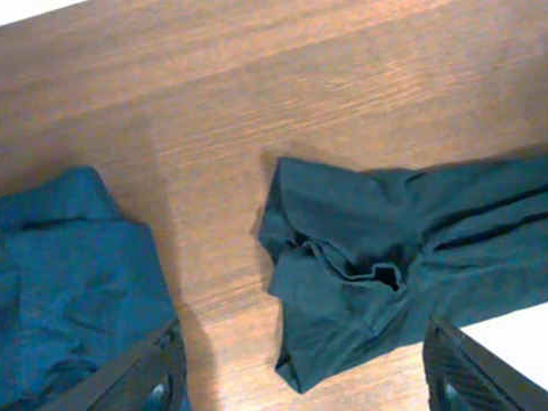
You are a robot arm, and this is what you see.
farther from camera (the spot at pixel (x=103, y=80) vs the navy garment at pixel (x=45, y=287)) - the spot at pixel (x=103, y=80)
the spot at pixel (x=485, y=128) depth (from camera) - 39cm
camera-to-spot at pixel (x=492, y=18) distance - 41cm
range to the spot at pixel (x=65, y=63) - 48cm
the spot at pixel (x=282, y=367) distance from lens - 38cm
